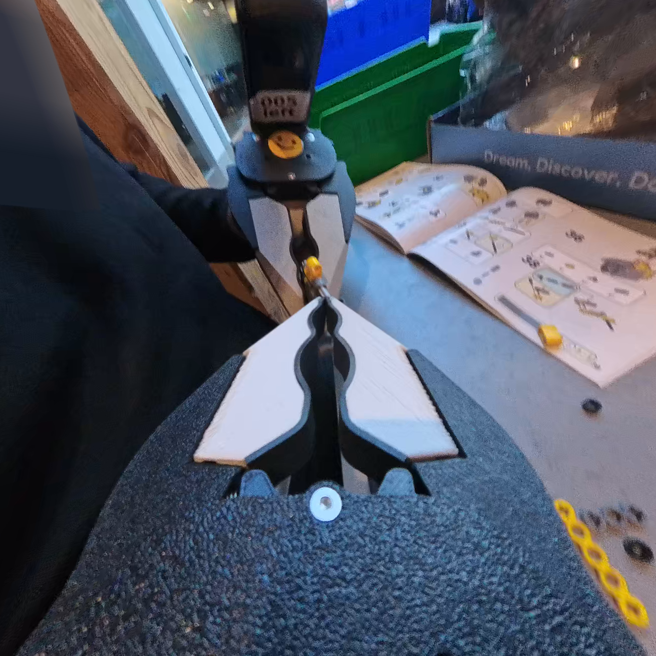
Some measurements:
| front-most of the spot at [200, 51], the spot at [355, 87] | the spot at [355, 87] |
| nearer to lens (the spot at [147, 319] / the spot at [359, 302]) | the spot at [147, 319] |
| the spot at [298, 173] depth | 19.7cm |
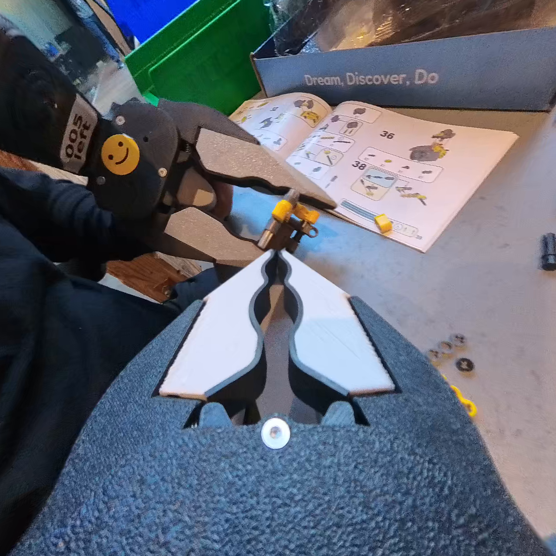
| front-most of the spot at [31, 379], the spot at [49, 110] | the spot at [49, 110] |
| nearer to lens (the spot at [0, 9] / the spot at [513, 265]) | the spot at [513, 265] |
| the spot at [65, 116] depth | 12.4cm |
